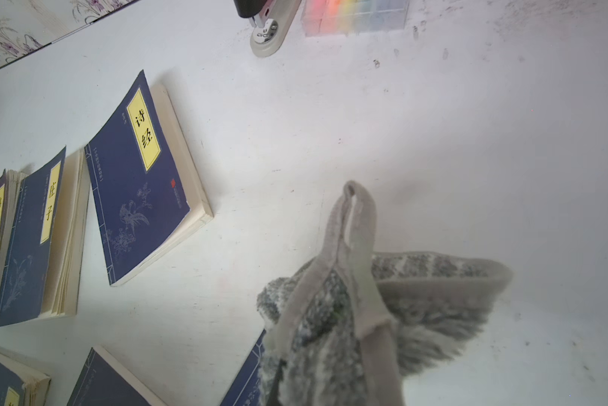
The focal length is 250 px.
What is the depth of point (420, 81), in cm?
21.0
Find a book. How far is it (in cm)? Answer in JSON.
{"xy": [148, 193], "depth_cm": 26.1}
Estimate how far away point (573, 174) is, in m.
0.163
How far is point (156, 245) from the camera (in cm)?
24.3
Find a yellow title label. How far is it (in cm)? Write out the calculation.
Position in the image: (56, 168)
Opposite edges: (45, 241), (56, 164)
Size in pixels = sqrt((56 - 45)^2 + (241 - 164)^2) = 78 px
Actual size ≈ 9.5 cm
Distance = focal length * actual size / size in pixels = 250 * 9.5 / 78 = 30.4 cm
